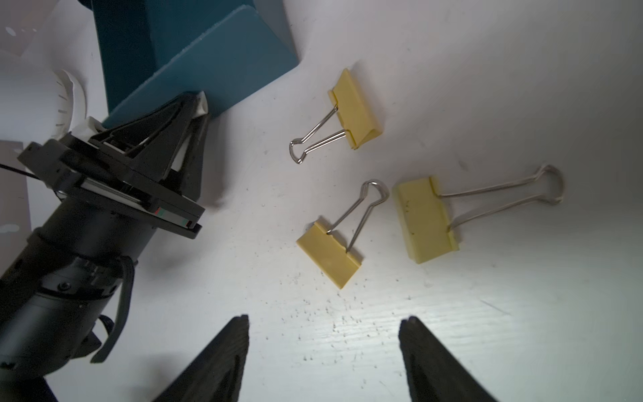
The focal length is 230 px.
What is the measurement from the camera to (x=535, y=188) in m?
0.142

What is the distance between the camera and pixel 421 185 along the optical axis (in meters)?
0.159

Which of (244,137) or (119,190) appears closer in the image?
(119,190)

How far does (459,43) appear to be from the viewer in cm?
15.9

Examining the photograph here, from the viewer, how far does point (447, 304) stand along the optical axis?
0.160 metres

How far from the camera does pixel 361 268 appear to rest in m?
0.184

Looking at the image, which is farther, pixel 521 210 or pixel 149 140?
pixel 149 140

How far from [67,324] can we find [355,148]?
222 millimetres

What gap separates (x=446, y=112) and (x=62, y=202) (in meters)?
0.264

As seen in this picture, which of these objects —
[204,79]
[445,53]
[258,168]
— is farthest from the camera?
[258,168]

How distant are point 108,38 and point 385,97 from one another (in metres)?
0.284

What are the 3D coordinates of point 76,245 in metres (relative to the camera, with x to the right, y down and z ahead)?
(-0.152, 0.027, 0.139)

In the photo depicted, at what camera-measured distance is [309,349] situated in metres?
0.202

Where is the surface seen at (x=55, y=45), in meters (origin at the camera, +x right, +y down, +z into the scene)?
(-0.477, -0.255, 0.402)

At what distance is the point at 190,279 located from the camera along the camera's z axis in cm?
26.1

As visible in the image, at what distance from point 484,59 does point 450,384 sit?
18.1 centimetres

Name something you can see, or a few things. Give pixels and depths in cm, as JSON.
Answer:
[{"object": "desk", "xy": [487, 69], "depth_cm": 15.2}, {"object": "corner clip", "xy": [357, 107], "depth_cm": 17.2}]

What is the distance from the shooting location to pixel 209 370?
0.216 ft
